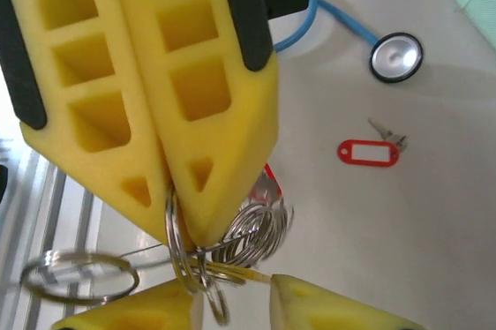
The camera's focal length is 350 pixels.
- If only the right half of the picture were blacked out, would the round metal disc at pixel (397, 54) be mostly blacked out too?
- Yes.
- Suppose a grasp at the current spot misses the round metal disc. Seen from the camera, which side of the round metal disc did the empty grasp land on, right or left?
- Left.
